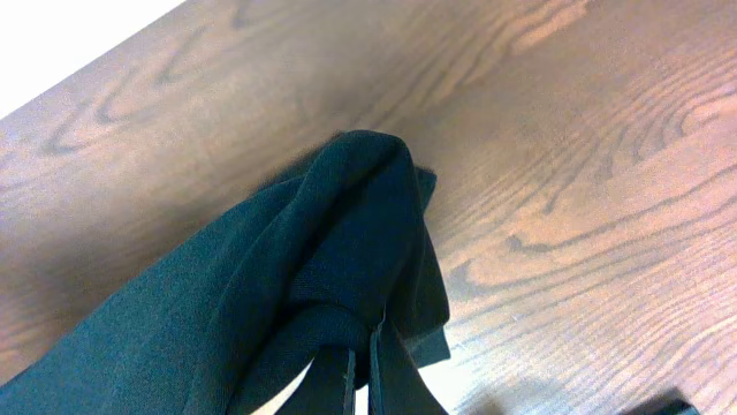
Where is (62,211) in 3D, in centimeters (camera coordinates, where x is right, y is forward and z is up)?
(-42.7, 52.2, -0.8)

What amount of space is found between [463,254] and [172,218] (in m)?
0.372

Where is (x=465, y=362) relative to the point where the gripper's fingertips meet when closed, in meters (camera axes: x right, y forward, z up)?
(0.107, 0.299, -0.131)

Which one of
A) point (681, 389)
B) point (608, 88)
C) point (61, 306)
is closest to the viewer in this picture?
point (681, 389)

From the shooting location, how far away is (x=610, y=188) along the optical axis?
399 millimetres

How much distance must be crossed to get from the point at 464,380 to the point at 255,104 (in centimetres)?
42.0

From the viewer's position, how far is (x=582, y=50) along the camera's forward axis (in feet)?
1.417

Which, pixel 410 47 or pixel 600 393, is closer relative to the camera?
pixel 600 393

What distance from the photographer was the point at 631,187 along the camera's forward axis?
0.395 m

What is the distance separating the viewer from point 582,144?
413mm

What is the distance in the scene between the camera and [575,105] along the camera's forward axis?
42.2 cm

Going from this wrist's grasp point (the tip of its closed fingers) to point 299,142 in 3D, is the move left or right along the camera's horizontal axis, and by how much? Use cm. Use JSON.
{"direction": "left", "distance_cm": 8.2}

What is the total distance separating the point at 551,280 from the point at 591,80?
0.233m

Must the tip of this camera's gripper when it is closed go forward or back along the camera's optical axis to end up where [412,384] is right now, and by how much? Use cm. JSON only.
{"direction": "back", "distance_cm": 3.1}

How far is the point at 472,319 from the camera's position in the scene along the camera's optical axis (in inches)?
15.76

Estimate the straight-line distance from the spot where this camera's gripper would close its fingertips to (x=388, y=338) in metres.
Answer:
0.017

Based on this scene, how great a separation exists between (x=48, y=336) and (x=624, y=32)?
0.810m

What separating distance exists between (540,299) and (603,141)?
18.8cm

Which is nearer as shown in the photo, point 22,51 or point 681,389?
point 681,389

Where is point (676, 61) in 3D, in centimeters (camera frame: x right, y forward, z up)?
(34.6, 41.0, 16.0)

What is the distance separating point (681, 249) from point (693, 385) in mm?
129

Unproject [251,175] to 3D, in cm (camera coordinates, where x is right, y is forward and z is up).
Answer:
(-14.5, 47.8, 3.8)

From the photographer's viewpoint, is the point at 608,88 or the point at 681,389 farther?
the point at 608,88

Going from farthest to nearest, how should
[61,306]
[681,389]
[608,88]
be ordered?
[61,306] > [608,88] > [681,389]

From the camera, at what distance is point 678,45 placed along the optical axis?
1.356 ft

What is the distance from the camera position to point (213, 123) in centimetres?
50.4

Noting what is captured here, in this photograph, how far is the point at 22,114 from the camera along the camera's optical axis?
568 mm
